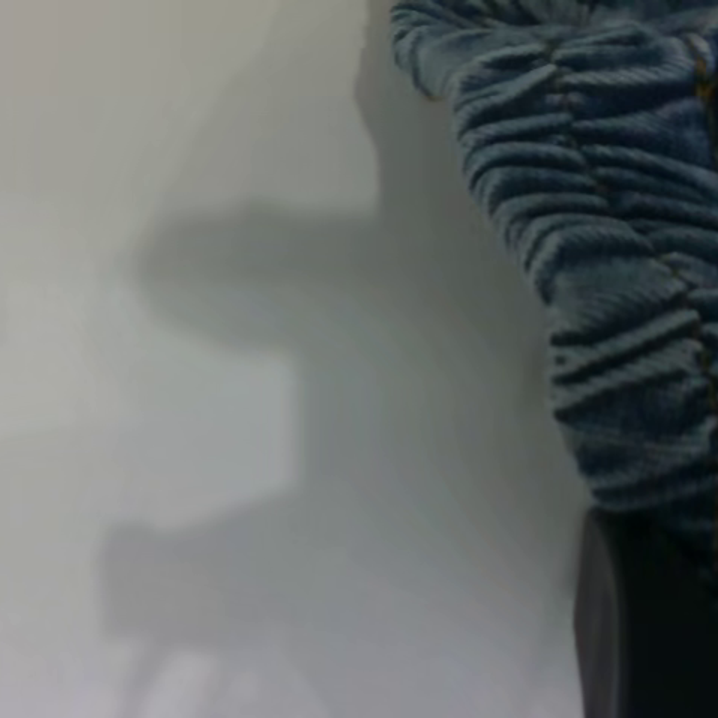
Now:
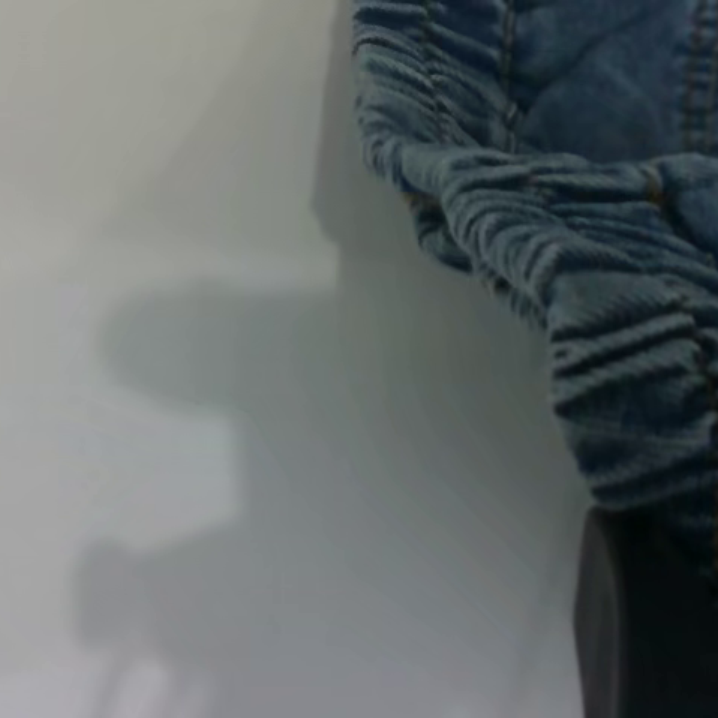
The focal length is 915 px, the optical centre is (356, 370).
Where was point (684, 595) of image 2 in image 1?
on the gripper
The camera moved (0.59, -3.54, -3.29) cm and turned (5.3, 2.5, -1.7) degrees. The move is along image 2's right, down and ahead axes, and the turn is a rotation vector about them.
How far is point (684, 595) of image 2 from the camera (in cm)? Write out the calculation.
In image 1: it moves with the camera, so can't triangulate
Depth by eye ≈ 10.3 cm
